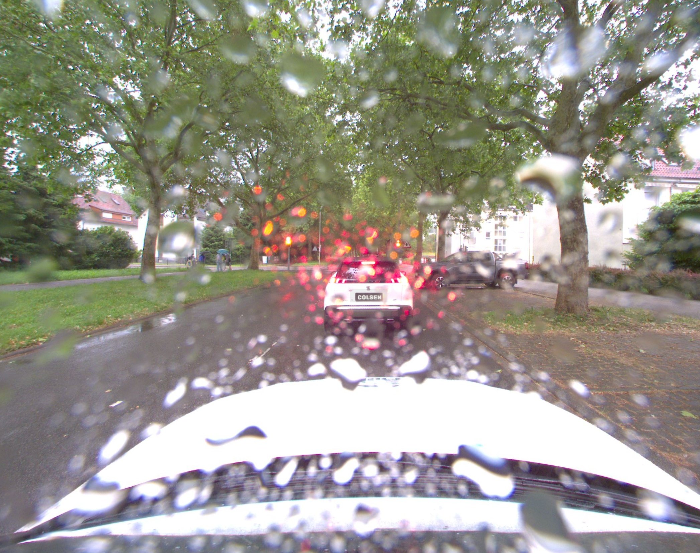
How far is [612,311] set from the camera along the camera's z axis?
7219 mm

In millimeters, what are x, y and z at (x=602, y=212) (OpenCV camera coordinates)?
(18364, -4589, 22151)

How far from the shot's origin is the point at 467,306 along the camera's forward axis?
971cm

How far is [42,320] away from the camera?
23.5ft

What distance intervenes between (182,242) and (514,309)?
5466 cm

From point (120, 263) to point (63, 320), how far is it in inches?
1104

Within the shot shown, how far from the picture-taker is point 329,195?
30.1 m

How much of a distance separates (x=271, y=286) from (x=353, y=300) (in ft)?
38.2

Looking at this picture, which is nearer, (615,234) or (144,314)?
(144,314)

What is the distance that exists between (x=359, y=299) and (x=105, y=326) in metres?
5.55

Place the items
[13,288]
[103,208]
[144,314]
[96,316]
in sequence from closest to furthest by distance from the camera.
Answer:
[96,316]
[144,314]
[13,288]
[103,208]

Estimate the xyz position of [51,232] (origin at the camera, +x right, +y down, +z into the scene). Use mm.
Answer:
(-21843, -3293, 25169)

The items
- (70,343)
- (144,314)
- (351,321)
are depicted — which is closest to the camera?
(351,321)

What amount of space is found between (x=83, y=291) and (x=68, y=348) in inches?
246

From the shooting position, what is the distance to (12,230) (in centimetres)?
2307

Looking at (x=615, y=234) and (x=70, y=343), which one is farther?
(x=615, y=234)

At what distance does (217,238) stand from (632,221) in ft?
162

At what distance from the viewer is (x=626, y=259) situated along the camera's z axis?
2041 cm

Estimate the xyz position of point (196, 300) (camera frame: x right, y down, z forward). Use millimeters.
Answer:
(-5008, 747, 11125)

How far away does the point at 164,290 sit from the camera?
12.7 m

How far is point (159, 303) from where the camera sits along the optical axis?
9731 millimetres

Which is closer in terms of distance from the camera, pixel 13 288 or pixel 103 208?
pixel 13 288

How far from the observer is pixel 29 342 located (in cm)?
590
